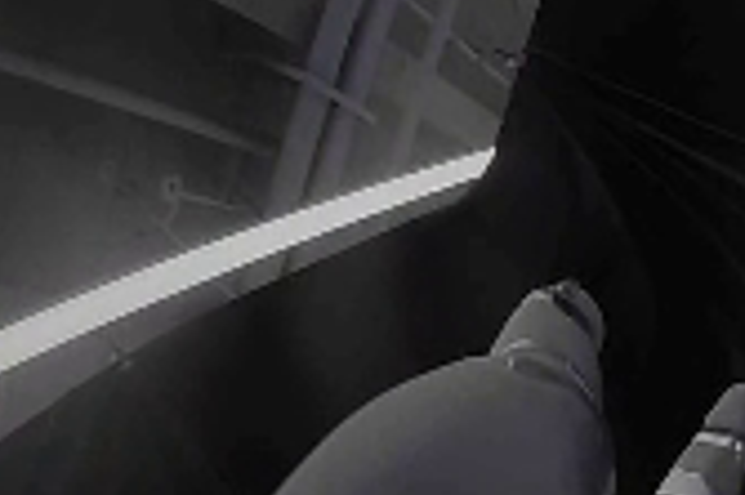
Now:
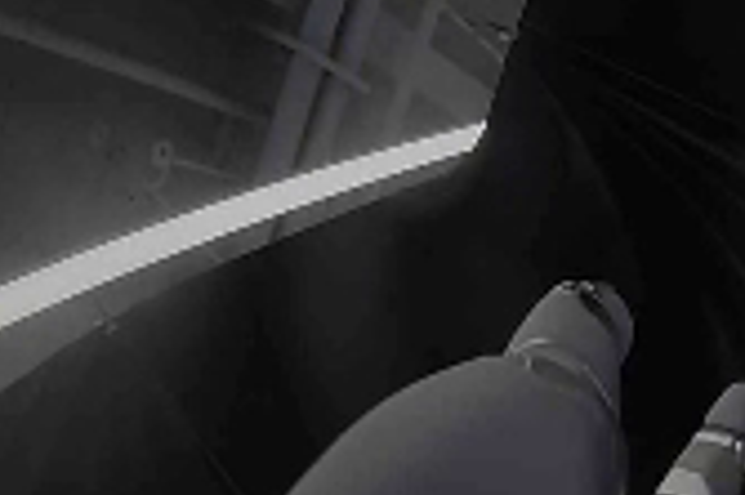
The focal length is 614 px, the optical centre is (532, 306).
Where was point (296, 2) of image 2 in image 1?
[302, 34]
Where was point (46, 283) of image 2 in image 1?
[58, 320]
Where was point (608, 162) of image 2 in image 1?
[618, 185]
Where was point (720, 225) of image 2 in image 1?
[731, 244]
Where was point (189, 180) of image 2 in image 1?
[199, 214]
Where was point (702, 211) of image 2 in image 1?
[713, 231]
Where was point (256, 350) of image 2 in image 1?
[270, 384]
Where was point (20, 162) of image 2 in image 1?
[30, 200]
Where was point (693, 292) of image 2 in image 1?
[706, 312]
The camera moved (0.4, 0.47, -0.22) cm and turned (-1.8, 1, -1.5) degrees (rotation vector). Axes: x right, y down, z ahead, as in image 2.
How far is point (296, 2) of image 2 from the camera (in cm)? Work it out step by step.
Match in image 1: (302, 34)
Lens distortion: too large to triangulate
Depth ≈ 241.5 cm
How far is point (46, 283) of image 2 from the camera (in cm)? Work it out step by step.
Match in image 1: (58, 320)
Lens distortion: too large to triangulate
Depth ≈ 118.2 cm
